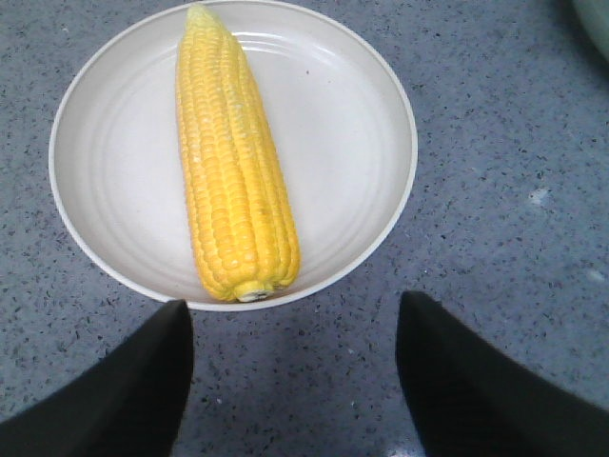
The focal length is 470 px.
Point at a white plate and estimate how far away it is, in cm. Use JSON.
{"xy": [339, 109], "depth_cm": 28.5}
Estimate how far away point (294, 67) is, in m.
0.298
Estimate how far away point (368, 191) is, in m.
0.260
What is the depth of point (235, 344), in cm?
23.2
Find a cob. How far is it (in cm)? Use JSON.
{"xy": [244, 240], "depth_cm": 20.0}
